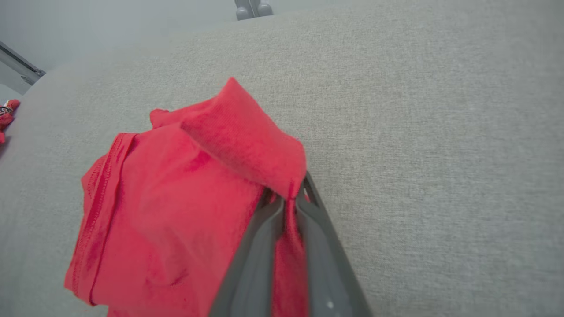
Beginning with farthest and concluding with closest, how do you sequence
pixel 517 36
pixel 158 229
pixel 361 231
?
pixel 517 36 > pixel 361 231 > pixel 158 229

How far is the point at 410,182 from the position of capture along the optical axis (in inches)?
6.24

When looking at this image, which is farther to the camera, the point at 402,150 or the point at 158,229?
the point at 402,150

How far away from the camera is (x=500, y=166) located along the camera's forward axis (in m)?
0.149

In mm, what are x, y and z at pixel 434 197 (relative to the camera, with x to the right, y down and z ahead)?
(108, 28, 150)

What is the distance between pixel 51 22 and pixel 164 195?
1.063 m

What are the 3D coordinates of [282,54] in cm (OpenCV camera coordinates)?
(0.2, -12.3, 26.1)

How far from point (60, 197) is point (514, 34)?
1.725ft

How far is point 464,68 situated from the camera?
194 mm

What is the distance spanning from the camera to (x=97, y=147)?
263mm

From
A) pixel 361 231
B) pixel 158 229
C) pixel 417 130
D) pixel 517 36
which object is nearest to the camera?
pixel 158 229

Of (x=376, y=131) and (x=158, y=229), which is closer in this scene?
(x=158, y=229)

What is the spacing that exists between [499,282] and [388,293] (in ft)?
0.214

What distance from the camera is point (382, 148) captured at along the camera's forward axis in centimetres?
17.5

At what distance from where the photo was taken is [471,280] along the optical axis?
0.415 feet

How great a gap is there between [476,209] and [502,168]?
0.126 feet

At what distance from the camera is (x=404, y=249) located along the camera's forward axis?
0.465 feet

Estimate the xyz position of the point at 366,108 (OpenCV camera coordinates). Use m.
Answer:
(0.077, -0.043, 0.196)

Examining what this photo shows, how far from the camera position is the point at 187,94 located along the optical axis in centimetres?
26.4

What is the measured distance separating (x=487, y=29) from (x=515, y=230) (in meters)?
0.207

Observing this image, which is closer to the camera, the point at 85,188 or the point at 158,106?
the point at 85,188

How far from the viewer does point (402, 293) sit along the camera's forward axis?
133 millimetres

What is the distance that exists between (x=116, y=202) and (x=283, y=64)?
21.3 centimetres
